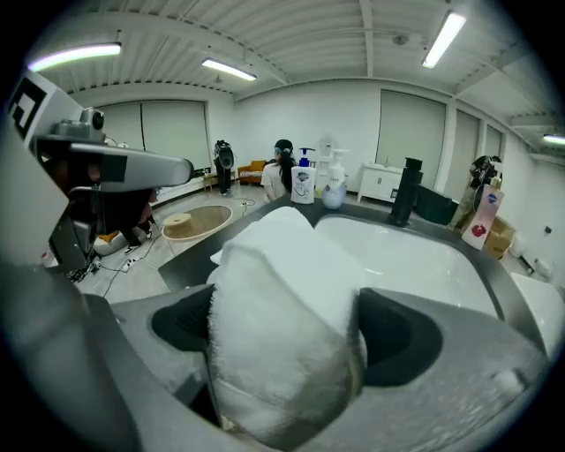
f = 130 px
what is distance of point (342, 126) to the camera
Roughly 2.56 m from the viewpoint.
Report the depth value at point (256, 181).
It's 3.73 m away.
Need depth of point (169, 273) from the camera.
Looks like 0.17 m.
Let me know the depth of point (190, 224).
0.86 m.
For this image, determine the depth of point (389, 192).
Its depth is about 2.29 m.
